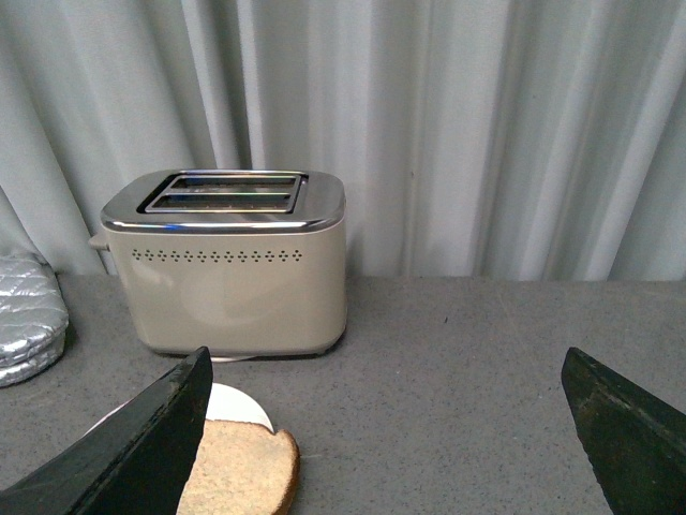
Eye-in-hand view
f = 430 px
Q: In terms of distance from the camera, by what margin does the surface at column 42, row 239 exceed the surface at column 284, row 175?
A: 4.6 inches.
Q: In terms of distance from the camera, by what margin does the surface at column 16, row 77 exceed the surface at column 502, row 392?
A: 2.9 inches.
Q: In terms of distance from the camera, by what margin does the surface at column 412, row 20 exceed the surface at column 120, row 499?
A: 17.3 inches.
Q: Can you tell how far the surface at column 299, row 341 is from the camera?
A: 18.8 inches.
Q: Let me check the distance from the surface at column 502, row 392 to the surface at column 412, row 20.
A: 17.3 inches.
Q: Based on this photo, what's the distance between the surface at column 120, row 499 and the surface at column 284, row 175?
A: 18.5 inches.
